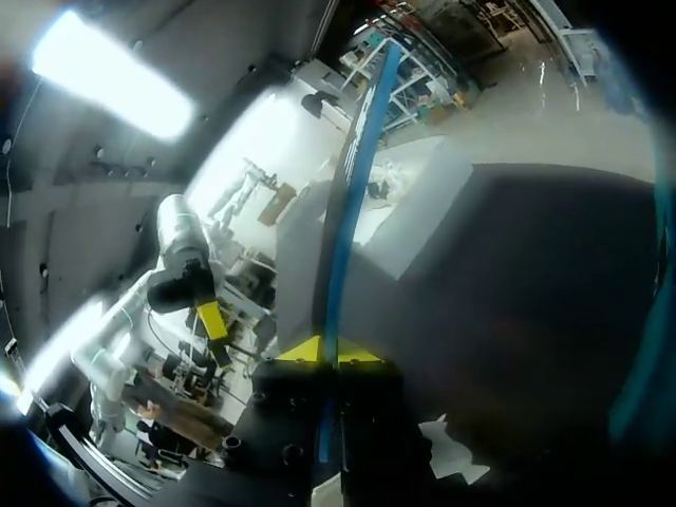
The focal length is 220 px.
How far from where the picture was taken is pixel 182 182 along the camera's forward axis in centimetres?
364.2

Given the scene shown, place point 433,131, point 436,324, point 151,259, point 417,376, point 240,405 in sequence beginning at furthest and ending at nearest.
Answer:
point 151,259, point 433,131, point 240,405, point 436,324, point 417,376

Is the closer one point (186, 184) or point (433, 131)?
point (433, 131)

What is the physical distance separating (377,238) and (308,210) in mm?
1223

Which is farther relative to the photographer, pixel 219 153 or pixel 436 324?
pixel 219 153

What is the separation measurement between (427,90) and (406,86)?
15.02 inches

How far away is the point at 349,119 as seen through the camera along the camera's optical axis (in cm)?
420.5

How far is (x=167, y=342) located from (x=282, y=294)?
197.76 inches

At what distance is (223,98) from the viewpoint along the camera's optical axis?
3.388 meters

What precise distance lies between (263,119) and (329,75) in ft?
6.097

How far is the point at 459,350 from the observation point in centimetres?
21.6

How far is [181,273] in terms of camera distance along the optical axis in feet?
0.887

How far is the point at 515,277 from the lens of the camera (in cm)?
20.1

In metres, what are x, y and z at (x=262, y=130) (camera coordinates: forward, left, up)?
(3.889, 1.399, 2.565)

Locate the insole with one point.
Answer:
(353, 180)

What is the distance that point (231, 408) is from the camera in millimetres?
2427

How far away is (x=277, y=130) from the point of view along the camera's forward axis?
3.968 m

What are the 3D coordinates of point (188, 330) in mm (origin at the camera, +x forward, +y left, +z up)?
(4187, 3288, -1708)
